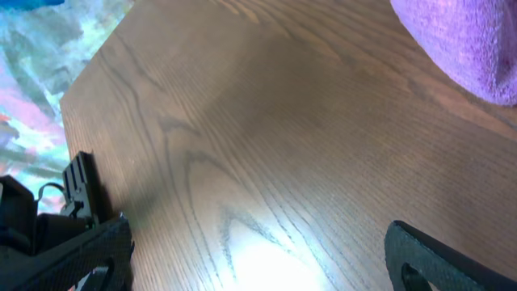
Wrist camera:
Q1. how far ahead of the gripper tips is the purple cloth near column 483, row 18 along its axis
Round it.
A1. About 9 centimeters.

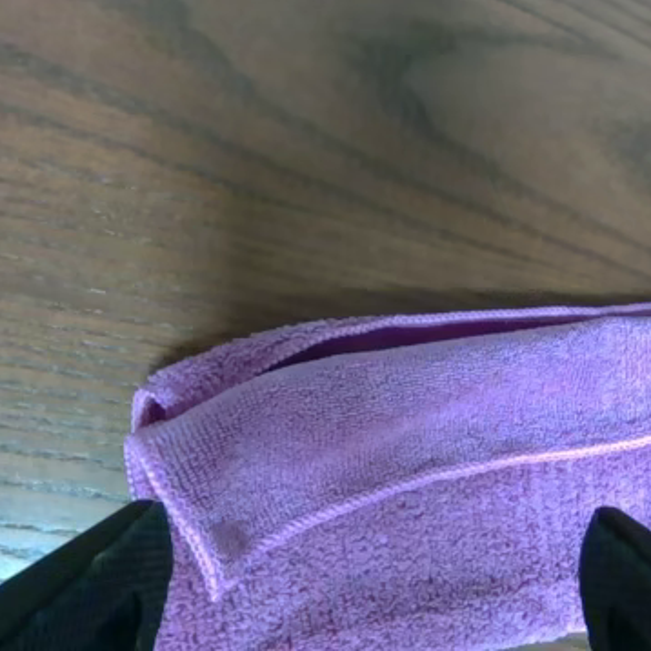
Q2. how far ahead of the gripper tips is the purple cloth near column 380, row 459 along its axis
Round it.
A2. About 9 centimeters.

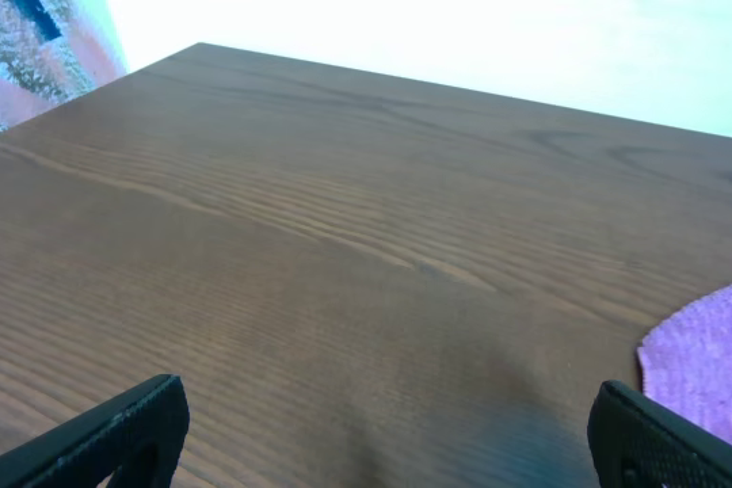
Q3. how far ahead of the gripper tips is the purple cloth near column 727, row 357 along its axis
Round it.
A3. About 15 centimeters.

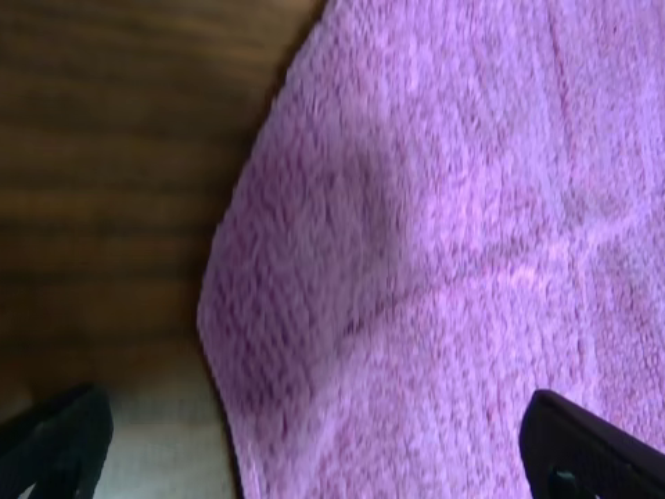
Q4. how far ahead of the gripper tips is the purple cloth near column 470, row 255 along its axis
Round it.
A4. About 7 centimeters.

